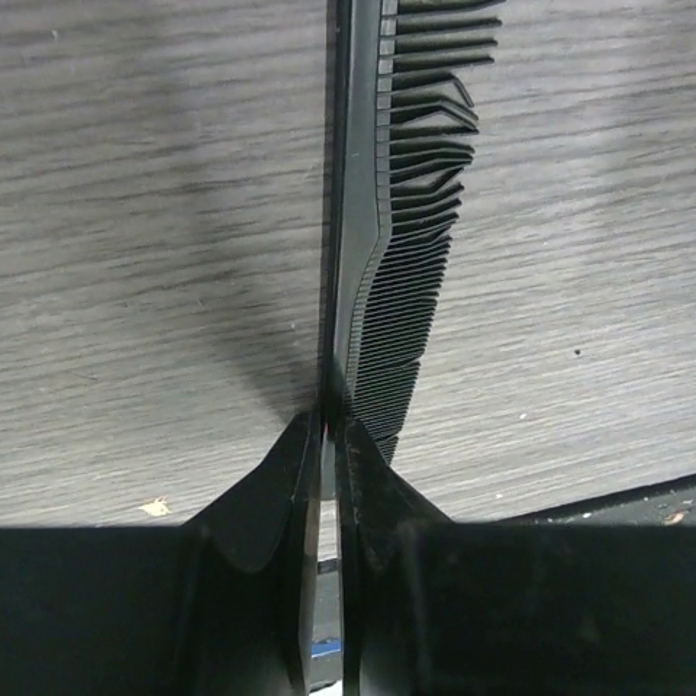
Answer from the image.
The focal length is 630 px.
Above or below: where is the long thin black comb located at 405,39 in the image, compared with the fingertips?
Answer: above
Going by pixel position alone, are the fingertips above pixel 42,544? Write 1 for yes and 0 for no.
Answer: 1
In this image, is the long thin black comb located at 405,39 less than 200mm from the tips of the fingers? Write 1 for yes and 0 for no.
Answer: 1
